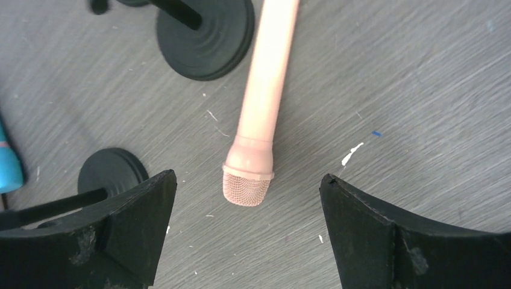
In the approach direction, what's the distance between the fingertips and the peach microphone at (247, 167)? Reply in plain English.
The forward offset of the peach microphone at (247, 167) from the gripper's fingertips along the gripper's axis is 5.1 cm.

